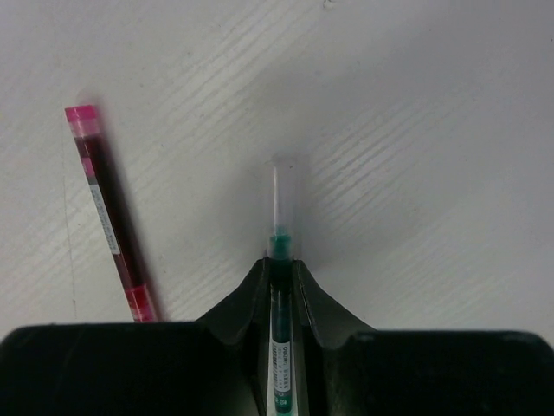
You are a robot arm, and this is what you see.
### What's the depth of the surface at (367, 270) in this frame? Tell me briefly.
Close to 15.4 cm.

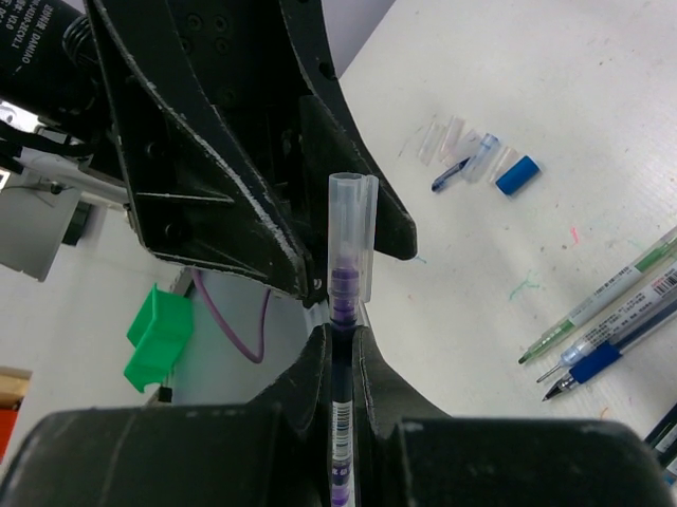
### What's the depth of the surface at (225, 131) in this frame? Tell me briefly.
Close to 12.4 cm.

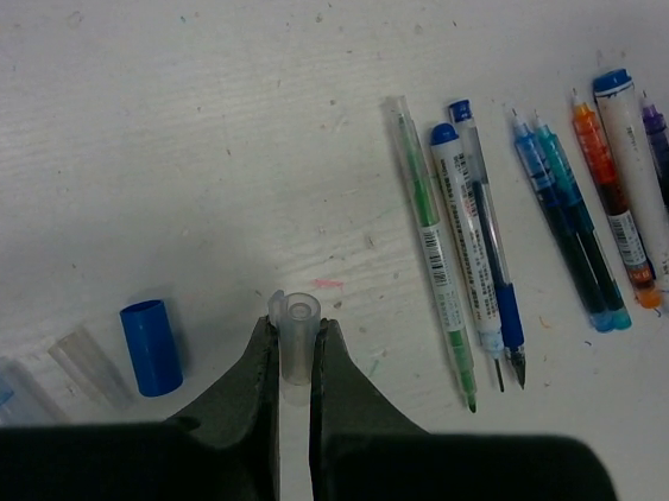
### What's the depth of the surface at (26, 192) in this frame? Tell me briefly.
Close to 15.0 cm.

